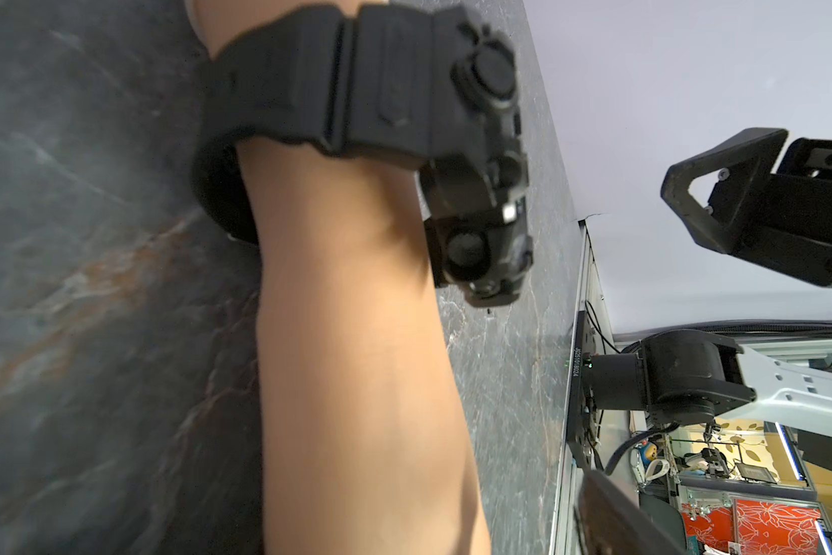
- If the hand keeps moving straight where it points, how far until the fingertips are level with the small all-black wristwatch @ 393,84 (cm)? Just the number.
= 1
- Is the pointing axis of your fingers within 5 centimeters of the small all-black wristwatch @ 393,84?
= Nope
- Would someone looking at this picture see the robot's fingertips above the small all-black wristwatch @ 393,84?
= Nope
